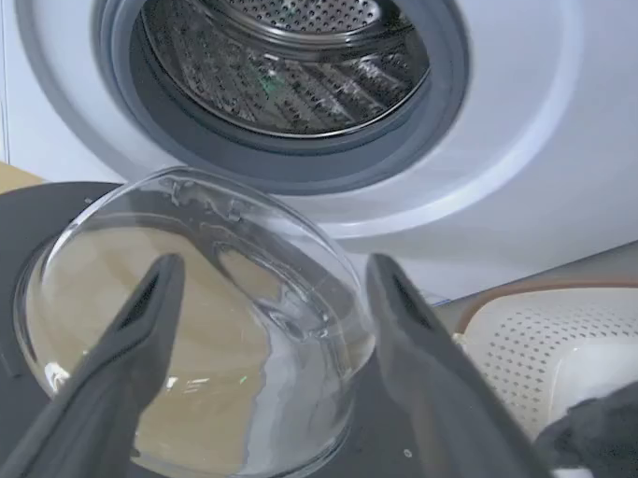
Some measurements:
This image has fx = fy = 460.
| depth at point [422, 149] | 18.5 in |
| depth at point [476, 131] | 17.3 in |
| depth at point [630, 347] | 21.2 in |
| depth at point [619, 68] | 14.2 in |
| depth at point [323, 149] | 21.3 in |
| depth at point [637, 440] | 16.0 in |
